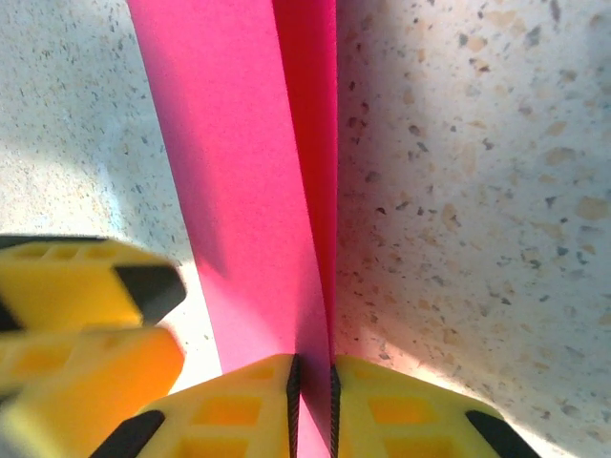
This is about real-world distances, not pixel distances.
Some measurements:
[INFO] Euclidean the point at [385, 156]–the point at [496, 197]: 2.5 centimeters
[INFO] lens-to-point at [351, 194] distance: 9.3 centimeters
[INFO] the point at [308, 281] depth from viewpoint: 9.0 centimeters
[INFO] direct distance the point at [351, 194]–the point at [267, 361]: 4.4 centimeters
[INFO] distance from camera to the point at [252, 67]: 8.8 centimeters
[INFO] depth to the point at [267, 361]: 8.2 centimeters
